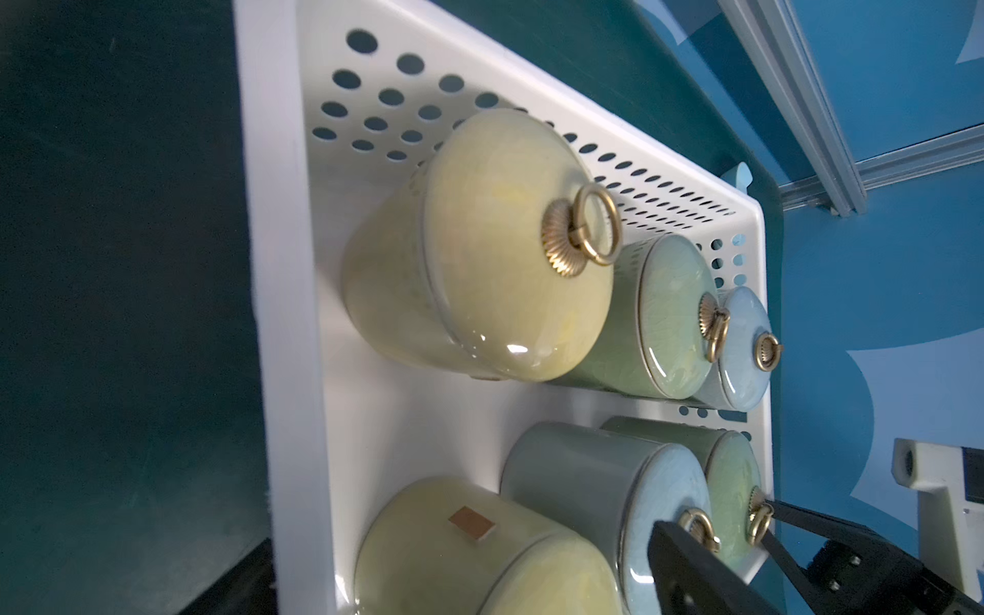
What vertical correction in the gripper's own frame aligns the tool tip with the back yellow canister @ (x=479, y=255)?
Up 62mm.
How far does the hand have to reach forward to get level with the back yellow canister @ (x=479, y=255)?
About 35mm.
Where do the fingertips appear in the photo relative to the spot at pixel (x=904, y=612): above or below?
Above.
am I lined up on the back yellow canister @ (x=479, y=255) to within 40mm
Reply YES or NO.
NO.
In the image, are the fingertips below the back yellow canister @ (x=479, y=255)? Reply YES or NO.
YES.
